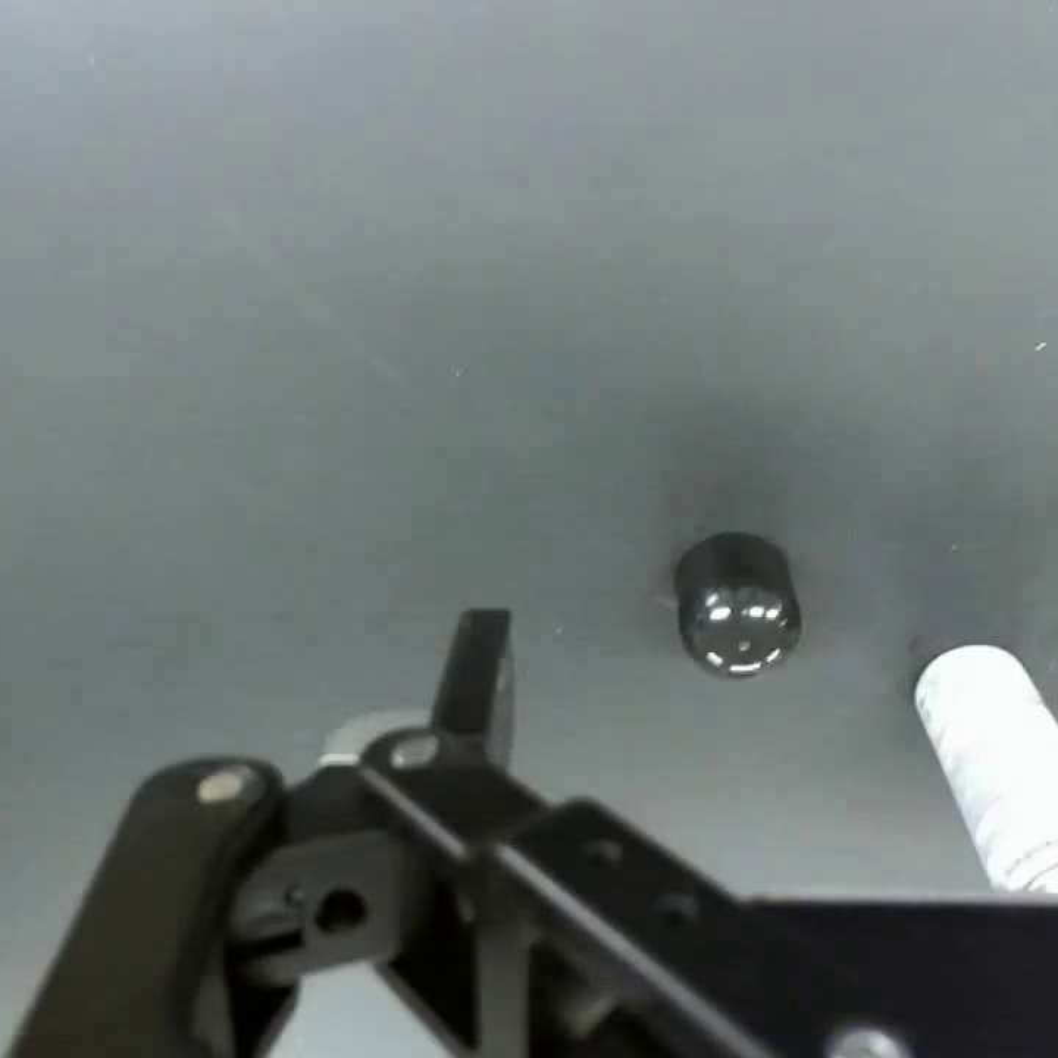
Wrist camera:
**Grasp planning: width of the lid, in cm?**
approximately 5.2 cm

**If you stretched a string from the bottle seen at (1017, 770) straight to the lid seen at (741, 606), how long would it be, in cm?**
approximately 12.4 cm

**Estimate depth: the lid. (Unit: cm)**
approximately 44.8 cm

